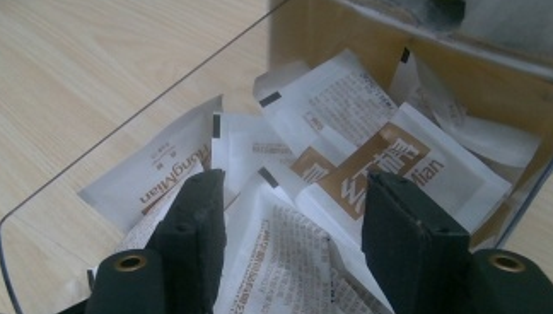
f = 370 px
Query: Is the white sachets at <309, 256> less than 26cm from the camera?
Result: yes
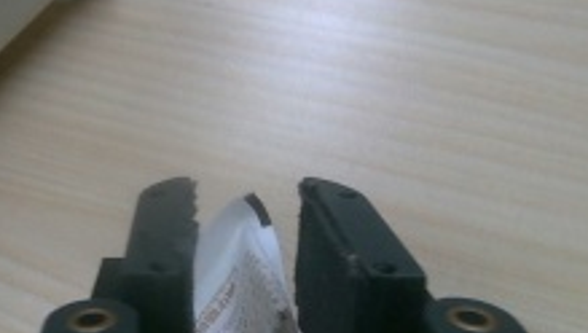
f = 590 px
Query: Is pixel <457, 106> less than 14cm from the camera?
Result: no
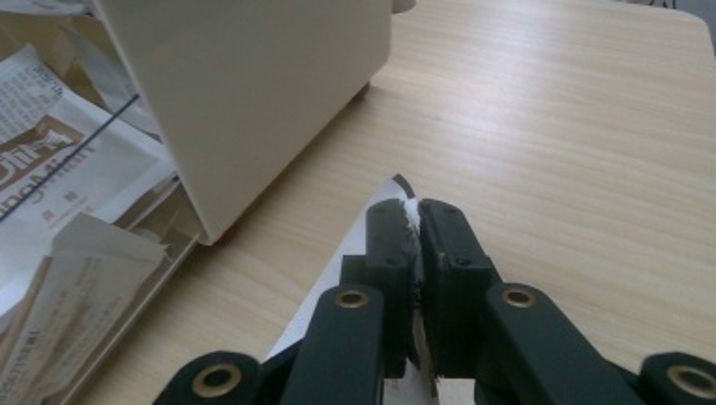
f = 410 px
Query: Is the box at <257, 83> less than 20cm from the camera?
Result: yes
